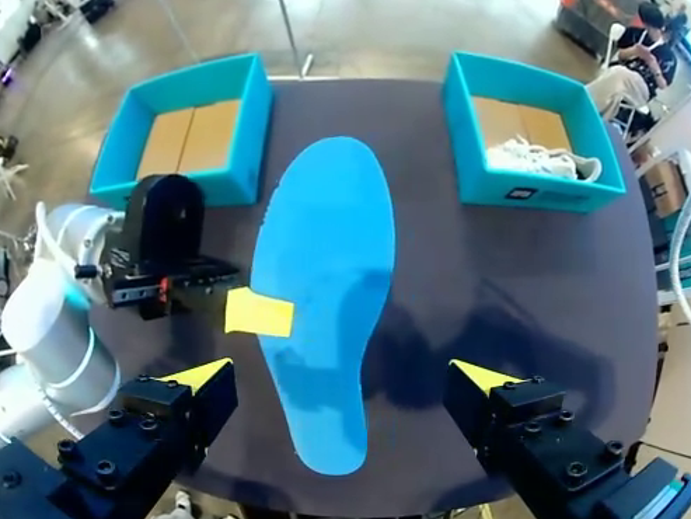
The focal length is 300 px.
I'd like the distance from the camera to the surface at (x=522, y=270).
A: 214.8cm B: 105.3cm C: 51.7cm
Answer: C
I want to know how far the insole at (x=330, y=278) is from the surface at (x=400, y=334).
A: 36.9cm B: 14.9cm C: 9.5cm D: 23.5cm
Answer: A
What's the camera's distance to the insole at (x=330, y=278)?
A: 11.8cm B: 25.5cm C: 17.4cm D: 8.1cm
Answer: C
